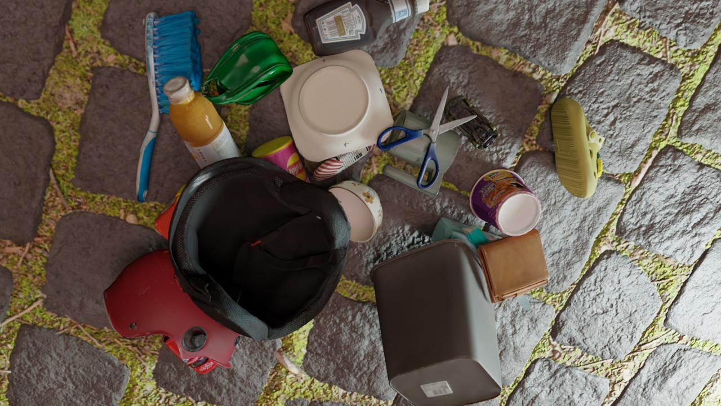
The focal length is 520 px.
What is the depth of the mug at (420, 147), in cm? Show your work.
Edges: (387, 137), (449, 167)
Real size ≈ 11.7 cm
Size in the image = √((449 − 387)² + (167 − 137)²) = 69 px
Depth = focal length × real size / size in the image = 520 × 11.7 / 69 = 88.2 cm
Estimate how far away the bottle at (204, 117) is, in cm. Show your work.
Edges: (172, 78), (220, 160)
Real size ≈ 14.7 cm
Size in the image = √((220 − 172)² + (160 − 78)²) = 95 px
Depth = focal length × real size / size in the image = 520 × 14.7 / 95 = 80.5 cm
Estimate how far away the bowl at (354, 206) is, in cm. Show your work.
Edges: (344, 180), (370, 240)
Real size ≈ 11.3 cm
Size in the image = √((370 − 344)² + (240 − 180)²) = 65 px
Depth = focal length × real size / size in the image = 520 × 11.3 / 65 = 90.4 cm
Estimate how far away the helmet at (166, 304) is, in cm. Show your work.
Edges: (137, 259), (229, 367)
Real size ≈ 23.8 cm
Size in the image = √((229 − 137)² + (367 − 259)²) = 142 px
Depth = focal length × real size / size in the image = 520 × 23.8 / 142 = 87.2 cm
